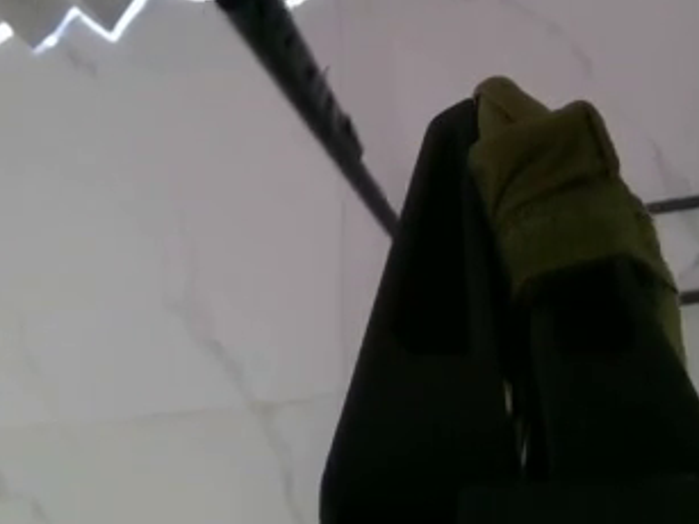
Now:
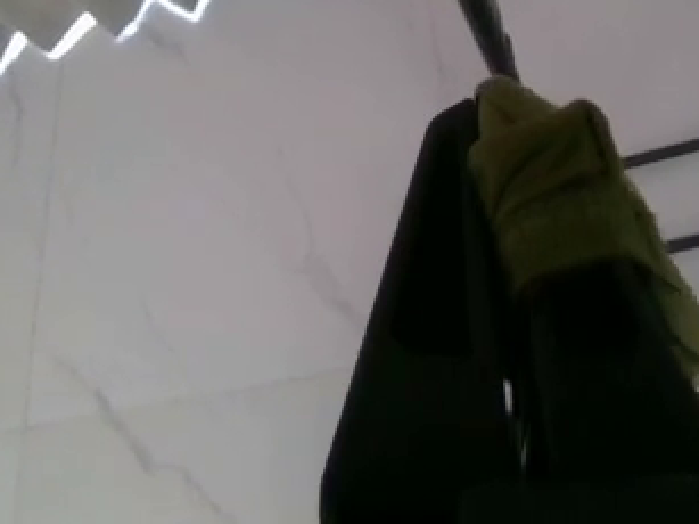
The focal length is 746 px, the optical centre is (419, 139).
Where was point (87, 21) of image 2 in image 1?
[5, 31]
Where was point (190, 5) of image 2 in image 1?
[109, 25]
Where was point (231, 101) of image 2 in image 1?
[136, 127]
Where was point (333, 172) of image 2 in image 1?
[225, 209]
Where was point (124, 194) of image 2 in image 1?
[17, 210]
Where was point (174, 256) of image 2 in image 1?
[57, 278]
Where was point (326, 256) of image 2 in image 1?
[206, 293]
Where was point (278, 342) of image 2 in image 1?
[147, 376]
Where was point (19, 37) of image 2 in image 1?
out of view
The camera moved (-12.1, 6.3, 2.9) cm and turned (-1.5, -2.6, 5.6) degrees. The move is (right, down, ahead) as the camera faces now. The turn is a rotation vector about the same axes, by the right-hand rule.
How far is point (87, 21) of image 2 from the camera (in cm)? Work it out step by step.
Same point in image 1: (5, 31)
Lens distortion: small
With the camera's turn undone = (5, 31) rotated by (1.5, 2.6, -5.6) degrees = (38, 52)
Parallax in x = 38 - 87 = -49 px
Pixels from centre = 38 - 419 = -381 px
Depth = (focal length * move right - pixels from centre * move ahead) / parallax = (746 * (-12.1) - (-381) * 2.9) / (-49) = (-9026.6 - (-1104.9)) / (-49) = -7921.7 / (-49) = 161.7 cm
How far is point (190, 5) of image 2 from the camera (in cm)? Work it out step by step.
Same point in image 1: (109, 25)
Lens distortion: small
With the camera's turn undone = (109, 25) rotated by (1.5, 2.6, -5.6) degrees = (136, 36)
Parallax in x = 136 - 190 = -54 px
Pixels from centre = 136 - 419 = -283 px
Depth = (focal length * move right - pixels from centre * move ahead) / parallax = (746 * (-12.1) - (-283) * 2.9) / (-54) = (-9026.6 - (-820.7)) / (-54) = -8205.9 / (-54) = 152.0 cm
